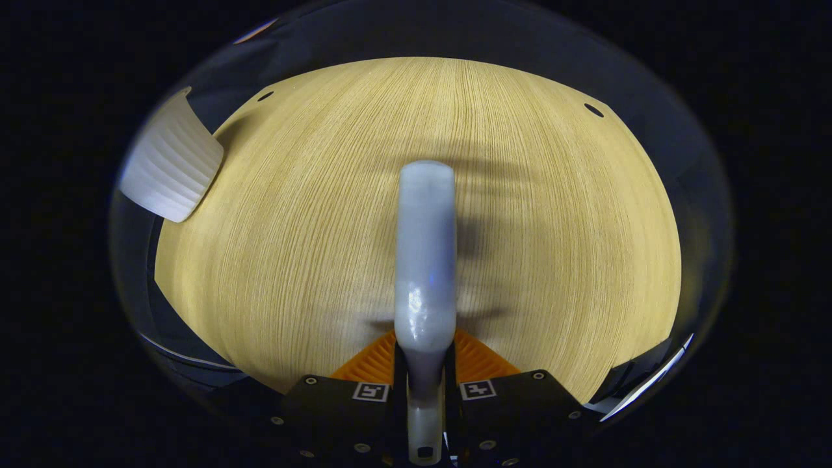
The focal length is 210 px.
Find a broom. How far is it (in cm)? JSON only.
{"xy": [426, 259], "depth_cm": 10.9}
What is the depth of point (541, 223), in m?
0.163
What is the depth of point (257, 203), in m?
0.178
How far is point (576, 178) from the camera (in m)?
0.178
